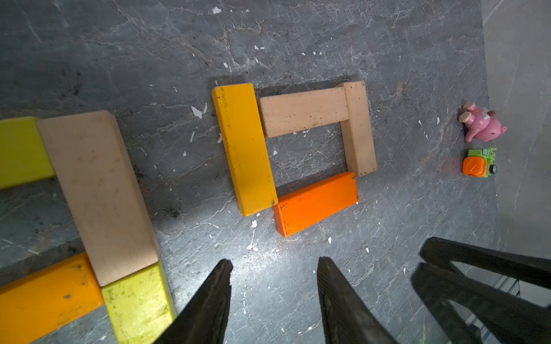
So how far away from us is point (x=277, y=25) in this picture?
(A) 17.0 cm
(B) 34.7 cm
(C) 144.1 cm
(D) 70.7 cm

(A) 17.0 cm

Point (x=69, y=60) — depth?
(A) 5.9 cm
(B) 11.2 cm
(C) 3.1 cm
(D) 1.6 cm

(B) 11.2 cm

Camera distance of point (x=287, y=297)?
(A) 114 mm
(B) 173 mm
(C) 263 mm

(B) 173 mm

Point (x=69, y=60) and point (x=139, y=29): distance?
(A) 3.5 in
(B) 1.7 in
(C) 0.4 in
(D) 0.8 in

(B) 1.7 in

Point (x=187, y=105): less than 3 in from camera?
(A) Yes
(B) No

(B) No

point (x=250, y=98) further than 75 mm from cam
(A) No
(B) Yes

(B) Yes

